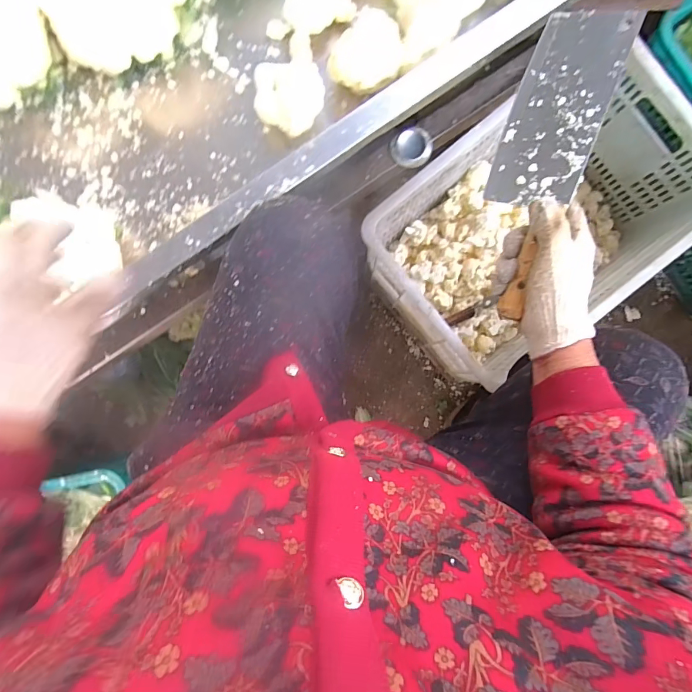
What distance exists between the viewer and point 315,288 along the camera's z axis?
442 millimetres

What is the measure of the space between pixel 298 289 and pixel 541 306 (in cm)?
24.1

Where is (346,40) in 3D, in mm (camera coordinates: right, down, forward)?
(1, -355, 516)

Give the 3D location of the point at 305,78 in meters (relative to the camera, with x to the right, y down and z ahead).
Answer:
(-0.047, -0.308, 0.509)

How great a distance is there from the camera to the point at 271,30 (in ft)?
1.841

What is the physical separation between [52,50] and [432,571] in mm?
706

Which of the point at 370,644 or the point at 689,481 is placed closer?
the point at 370,644

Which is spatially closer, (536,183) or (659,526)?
(659,526)

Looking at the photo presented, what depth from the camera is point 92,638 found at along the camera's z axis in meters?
0.178

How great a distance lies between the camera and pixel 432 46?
518 mm

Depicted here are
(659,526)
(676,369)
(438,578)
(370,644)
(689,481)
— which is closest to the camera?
(370,644)

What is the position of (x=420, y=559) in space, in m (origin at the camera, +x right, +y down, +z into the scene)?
(0.040, 0.117, 0.212)

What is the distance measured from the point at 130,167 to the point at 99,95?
0.338ft

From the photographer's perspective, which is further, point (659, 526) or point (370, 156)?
point (370, 156)

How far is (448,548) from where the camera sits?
0.216 m

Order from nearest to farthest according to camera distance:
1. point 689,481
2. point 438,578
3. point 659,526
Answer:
1. point 438,578
2. point 659,526
3. point 689,481

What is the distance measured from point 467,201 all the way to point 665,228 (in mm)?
389

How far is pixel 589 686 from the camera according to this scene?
0.164 meters

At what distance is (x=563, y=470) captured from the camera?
0.362 metres

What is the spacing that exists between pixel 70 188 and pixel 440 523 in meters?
0.608

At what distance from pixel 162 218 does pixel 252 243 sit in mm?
192

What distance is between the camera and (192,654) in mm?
155

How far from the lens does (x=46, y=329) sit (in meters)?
0.323
